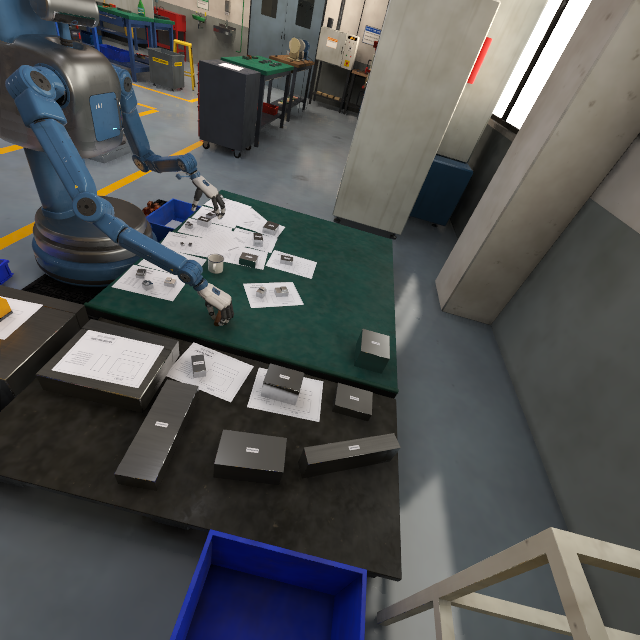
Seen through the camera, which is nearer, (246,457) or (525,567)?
(525,567)

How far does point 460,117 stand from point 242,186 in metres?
2.250

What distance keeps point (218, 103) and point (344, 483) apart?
3.960 m

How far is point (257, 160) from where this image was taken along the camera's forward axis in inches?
159.67

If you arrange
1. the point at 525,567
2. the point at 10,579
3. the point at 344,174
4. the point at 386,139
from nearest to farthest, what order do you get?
the point at 525,567 → the point at 10,579 → the point at 386,139 → the point at 344,174

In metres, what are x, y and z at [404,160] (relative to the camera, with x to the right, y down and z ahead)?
(0.715, -1.349, 2.799)

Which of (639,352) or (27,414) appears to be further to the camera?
(639,352)

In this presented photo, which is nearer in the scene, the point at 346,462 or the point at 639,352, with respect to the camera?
the point at 346,462

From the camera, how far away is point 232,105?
356.9 cm

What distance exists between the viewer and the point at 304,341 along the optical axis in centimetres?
164.0

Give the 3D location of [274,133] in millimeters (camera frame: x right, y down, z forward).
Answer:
(-710, -2910, 5165)

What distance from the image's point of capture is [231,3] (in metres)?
7.511

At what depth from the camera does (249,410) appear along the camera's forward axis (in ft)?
4.303

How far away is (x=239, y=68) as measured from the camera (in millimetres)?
3592

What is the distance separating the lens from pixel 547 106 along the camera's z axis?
181.1cm

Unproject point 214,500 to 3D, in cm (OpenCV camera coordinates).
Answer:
(-33.4, 57.2, 104.9)

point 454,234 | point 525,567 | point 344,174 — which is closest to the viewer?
point 525,567

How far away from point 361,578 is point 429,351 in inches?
57.01

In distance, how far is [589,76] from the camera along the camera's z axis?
154.6 cm

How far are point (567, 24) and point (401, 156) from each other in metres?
1.789

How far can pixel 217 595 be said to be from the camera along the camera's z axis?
1.015m

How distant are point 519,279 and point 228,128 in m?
3.370

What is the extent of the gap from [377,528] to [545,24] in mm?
4565
